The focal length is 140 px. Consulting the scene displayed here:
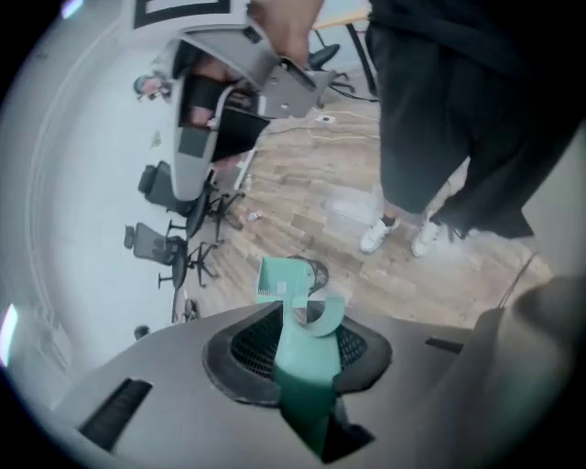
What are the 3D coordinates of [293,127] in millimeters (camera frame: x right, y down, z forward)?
(-7, -1196, 1330)

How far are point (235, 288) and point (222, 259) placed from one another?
41.2 cm

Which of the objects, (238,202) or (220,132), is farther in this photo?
(238,202)

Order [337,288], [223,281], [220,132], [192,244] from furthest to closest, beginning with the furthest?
[192,244], [223,281], [337,288], [220,132]

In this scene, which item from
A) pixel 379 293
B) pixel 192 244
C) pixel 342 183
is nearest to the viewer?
pixel 379 293

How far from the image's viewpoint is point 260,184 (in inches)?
54.76

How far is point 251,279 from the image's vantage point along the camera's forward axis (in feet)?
3.97

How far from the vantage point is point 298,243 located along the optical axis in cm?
102.0

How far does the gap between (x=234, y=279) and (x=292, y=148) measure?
1.47m

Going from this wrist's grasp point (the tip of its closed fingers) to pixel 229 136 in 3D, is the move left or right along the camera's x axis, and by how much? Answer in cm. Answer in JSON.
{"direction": "left", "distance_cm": 7.2}

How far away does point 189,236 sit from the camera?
115.5cm

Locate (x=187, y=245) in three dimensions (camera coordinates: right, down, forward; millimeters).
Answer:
(-1300, 134, 1438)

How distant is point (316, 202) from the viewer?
100.1cm

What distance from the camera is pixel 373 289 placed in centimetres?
69.6

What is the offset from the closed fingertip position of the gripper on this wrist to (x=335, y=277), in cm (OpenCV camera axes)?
(25.3, 21.8, 72.1)

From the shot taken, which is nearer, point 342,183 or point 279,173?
point 342,183

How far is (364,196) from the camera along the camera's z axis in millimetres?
823

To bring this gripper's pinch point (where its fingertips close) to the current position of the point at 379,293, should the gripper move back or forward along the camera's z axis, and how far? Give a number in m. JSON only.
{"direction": "forward", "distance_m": 0.562}

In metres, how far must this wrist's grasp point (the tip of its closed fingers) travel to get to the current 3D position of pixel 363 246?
0.74

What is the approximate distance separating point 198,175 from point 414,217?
3.111 ft

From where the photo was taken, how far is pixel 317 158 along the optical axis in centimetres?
107.5

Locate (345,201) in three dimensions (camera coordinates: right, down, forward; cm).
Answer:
(34.7, -21.7, 88.7)

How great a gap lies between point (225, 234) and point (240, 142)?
1.65 meters

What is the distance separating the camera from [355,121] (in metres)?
0.95

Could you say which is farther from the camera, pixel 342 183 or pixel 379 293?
pixel 342 183

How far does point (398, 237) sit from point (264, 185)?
1244 millimetres

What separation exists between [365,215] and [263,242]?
0.85m
